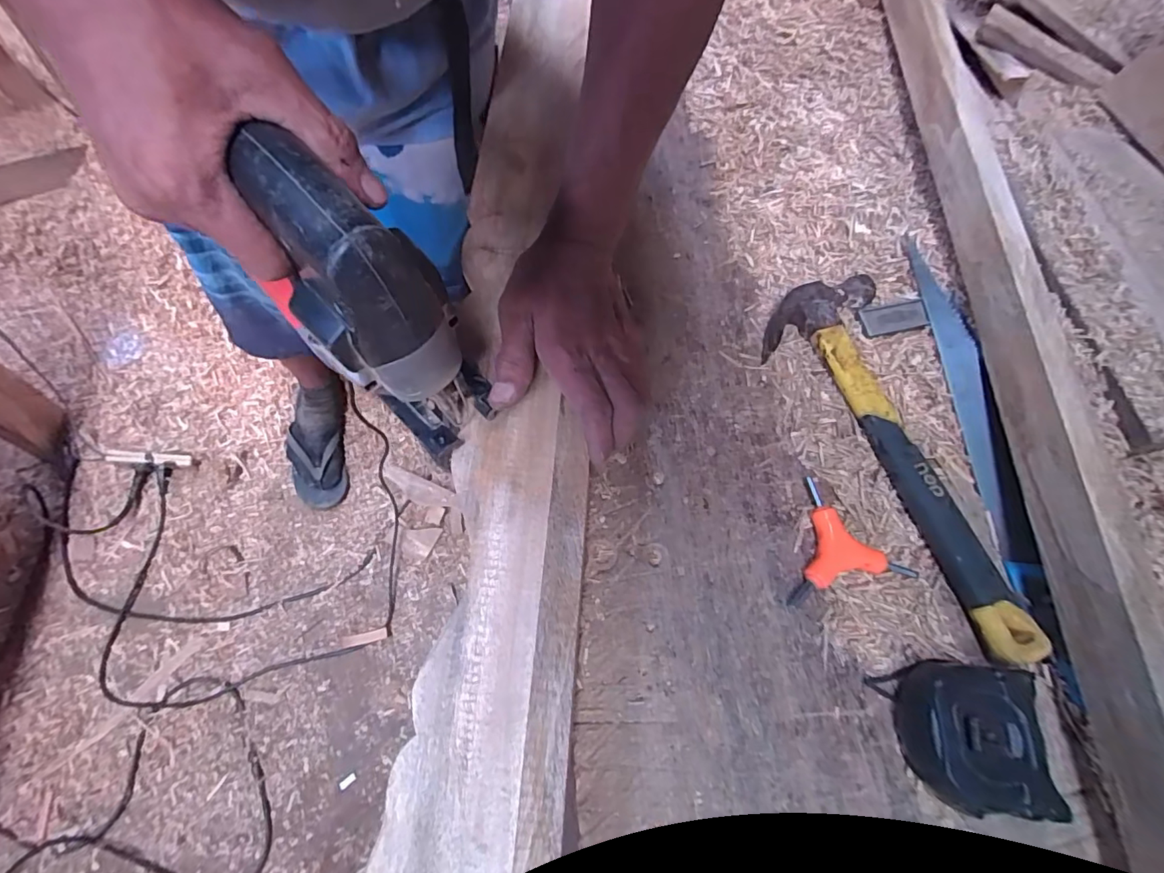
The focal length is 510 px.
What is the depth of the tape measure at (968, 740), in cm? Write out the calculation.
Edge pixels: (864, 679), (1072, 819)
True size ≈ 16.1 cm
Apparent size = √((1072 - 864)² + (819 - 679)²) = 251 px
Depth = focal length × true size / apparent size = 510 × 16.1 / 251 = 32.7 cm
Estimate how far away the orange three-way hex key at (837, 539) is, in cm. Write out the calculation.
Edge pixels: (802, 573), (917, 573)
True size ≈ 8.5 cm
Apparent size = 917 - 802 = 115 px
Depth = focal length × true size / apparent size = 510 × 8.5 / 115 = 37.7 cm
